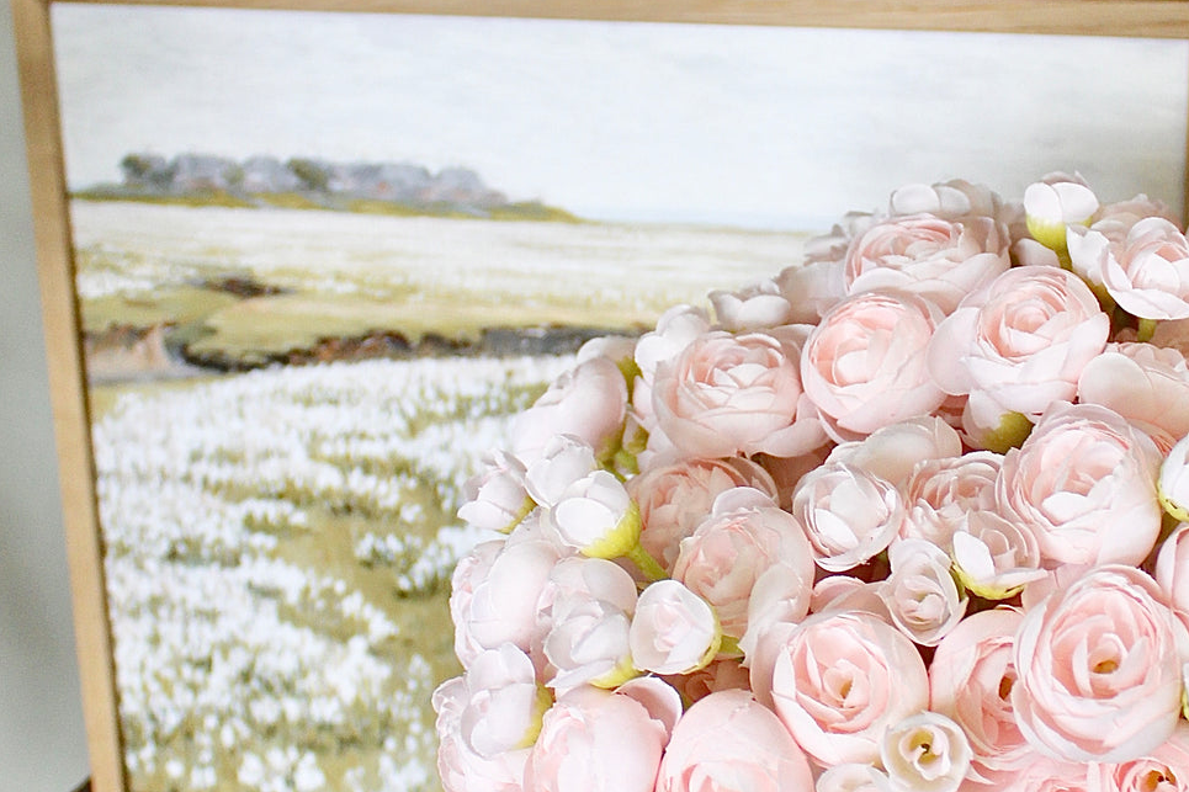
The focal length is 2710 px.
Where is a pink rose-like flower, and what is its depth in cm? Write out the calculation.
Pixel: (1098, 666)
Endpoints: (1063, 759), (1178, 535)
Apparent size = sqrt((1178 - 1063)^2 + (759 - 535)^2) = 252 px
Physical size ≈ 5.8 cm
Depth = focal length * physical size / apparent size = 2710 * 5.8 / 252 = 62.4 cm
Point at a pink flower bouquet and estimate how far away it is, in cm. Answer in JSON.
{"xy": [1038, 627], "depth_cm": 62.3}
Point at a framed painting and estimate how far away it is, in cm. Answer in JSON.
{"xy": [445, 292], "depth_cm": 100.4}
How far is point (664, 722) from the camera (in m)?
0.656
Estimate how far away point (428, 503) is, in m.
1.038
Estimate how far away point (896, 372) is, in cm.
67.8
